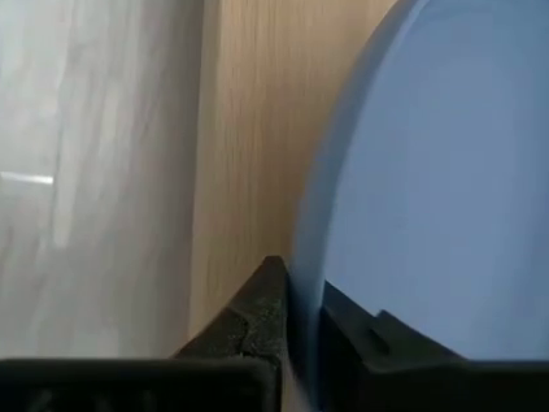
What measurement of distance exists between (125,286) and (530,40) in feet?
0.57

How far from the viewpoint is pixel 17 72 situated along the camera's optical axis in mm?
137

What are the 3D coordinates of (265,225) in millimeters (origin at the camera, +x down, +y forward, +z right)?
(6, 142, -3)

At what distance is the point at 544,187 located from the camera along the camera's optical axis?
0.609 feet

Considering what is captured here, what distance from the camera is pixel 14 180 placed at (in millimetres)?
135

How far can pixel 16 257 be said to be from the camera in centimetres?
13.4

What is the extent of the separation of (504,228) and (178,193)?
133 mm

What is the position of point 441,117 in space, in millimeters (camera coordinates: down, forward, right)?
(-29, 142, 55)

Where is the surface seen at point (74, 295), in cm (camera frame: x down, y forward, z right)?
(3.2, 14.5, -7.1)

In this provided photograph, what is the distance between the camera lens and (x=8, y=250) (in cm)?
13.3

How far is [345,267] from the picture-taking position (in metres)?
0.12

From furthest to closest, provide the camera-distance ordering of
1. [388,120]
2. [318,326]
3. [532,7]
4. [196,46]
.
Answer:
[196,46] > [532,7] > [388,120] > [318,326]

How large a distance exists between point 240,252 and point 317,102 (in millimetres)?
64

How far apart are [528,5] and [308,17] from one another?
0.249ft

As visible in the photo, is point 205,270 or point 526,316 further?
point 526,316

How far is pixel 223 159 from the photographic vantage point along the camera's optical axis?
5.24 inches

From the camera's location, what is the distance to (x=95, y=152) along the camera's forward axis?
151 mm

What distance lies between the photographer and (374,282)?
13.4 cm

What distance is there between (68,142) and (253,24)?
0.08 metres

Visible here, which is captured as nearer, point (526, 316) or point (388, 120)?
point (388, 120)

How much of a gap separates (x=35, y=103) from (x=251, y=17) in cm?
8.0

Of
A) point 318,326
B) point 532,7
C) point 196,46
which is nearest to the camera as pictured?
point 318,326
